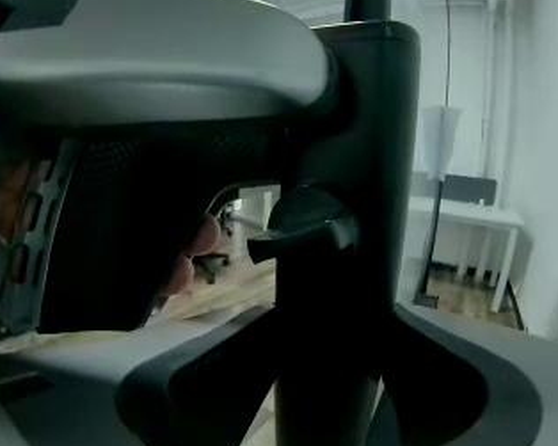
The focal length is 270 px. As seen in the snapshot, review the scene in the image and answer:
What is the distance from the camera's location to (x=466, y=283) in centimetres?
215.4

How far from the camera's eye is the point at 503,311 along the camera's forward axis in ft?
5.443

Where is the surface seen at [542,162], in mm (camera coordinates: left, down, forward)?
(-1948, -367, 1371)

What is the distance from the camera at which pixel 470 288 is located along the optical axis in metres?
2.059

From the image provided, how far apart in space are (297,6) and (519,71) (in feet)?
8.653

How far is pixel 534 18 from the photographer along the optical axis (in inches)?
52.14

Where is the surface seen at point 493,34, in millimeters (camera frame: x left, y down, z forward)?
(-2043, -1793, 1658)

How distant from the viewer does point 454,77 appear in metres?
2.048

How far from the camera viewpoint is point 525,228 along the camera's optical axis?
1716mm

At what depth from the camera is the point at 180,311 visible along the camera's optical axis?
1841 millimetres

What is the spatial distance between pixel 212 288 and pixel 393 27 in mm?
2253

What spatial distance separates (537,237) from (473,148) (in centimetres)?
110.6

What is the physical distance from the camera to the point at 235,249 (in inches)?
116.86

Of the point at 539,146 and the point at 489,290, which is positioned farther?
the point at 489,290

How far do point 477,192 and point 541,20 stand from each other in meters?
1.734

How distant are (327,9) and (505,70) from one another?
205.4 cm

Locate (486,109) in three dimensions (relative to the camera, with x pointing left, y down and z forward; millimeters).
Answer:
(-1961, -1037, 1915)

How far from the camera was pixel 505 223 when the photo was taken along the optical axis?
5.125 feet

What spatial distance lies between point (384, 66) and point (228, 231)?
3509mm
